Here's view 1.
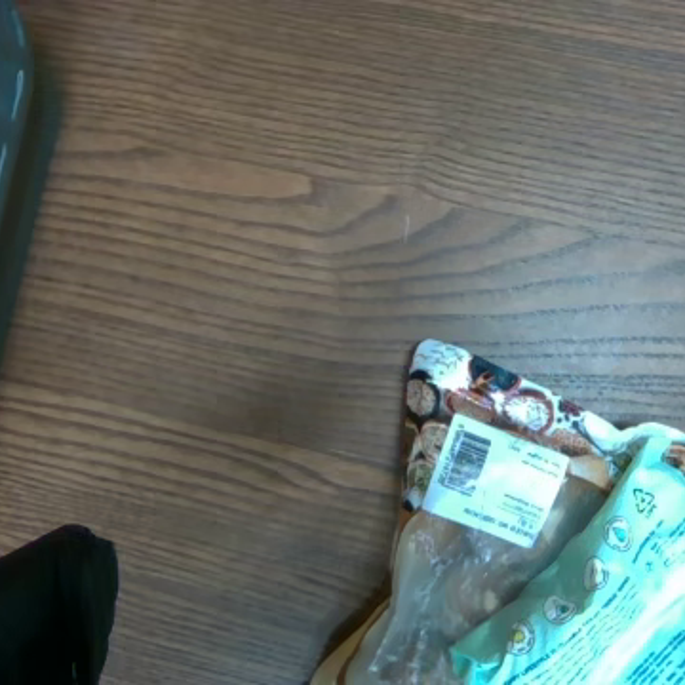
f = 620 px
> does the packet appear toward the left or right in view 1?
right
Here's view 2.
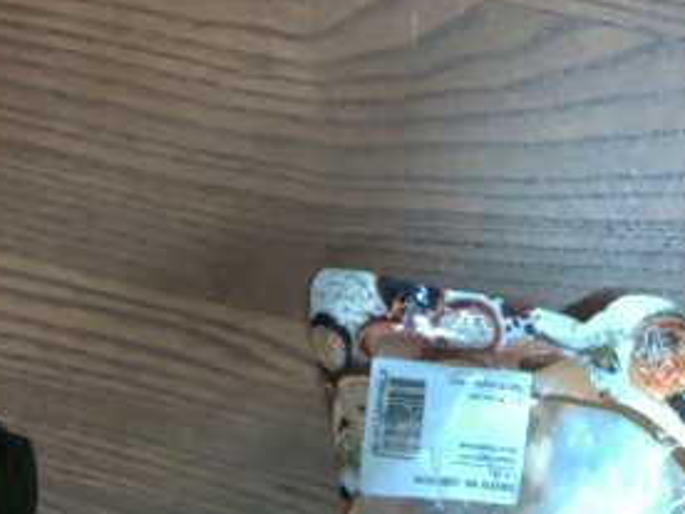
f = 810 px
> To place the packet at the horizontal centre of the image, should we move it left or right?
left
